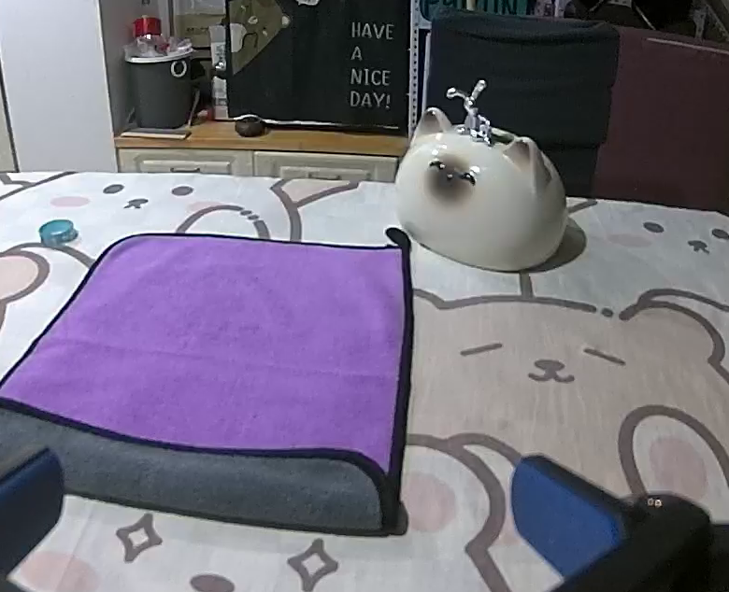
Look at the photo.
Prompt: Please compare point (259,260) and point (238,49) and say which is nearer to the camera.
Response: Point (259,260)

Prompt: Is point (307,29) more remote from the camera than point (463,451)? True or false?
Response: True

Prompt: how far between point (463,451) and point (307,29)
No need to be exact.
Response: ~78 in

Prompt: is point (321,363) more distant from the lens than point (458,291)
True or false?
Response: False

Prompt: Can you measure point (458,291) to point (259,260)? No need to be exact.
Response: ~7 in

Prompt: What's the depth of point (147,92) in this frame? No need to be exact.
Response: ~90 in

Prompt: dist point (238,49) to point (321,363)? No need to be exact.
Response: ~77 in

